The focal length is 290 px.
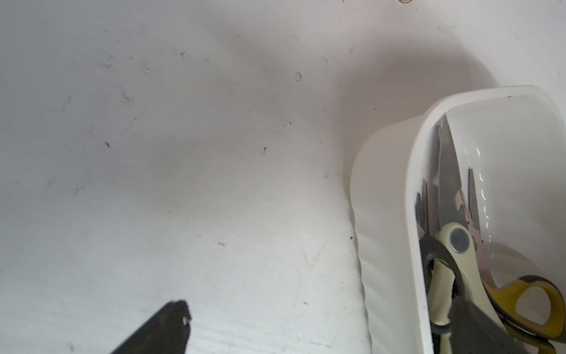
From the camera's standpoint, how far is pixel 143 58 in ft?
0.473

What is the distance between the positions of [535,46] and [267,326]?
36.8 centimetres

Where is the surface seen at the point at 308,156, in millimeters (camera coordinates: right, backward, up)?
(17, -178, 12)

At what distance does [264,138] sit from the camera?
0.548 ft

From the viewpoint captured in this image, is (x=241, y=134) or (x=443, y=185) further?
(x=443, y=185)

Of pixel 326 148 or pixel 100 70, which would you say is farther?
pixel 326 148

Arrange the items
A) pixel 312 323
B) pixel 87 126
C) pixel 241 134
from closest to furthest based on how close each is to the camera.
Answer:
pixel 87 126 → pixel 241 134 → pixel 312 323

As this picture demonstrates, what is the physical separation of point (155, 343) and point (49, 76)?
0.114 m

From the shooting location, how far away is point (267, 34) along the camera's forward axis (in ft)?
0.540

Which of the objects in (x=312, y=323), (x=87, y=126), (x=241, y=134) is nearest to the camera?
(x=87, y=126)

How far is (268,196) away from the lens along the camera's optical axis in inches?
6.67

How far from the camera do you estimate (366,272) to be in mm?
178

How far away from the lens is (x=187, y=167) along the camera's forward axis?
15.4cm

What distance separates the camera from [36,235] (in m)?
0.135

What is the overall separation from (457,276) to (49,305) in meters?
0.213

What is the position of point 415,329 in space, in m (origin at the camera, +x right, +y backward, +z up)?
(0.061, -0.131, -0.065)

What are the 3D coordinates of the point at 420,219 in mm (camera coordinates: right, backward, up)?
(102, -203, -29)

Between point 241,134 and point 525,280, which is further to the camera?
point 525,280

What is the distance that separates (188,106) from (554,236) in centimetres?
26.3

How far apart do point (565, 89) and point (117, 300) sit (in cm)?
46.4

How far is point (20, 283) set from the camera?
13.5 cm

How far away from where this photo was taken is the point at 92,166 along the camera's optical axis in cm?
14.0

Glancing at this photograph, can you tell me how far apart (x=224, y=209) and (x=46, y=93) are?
8.9 cm
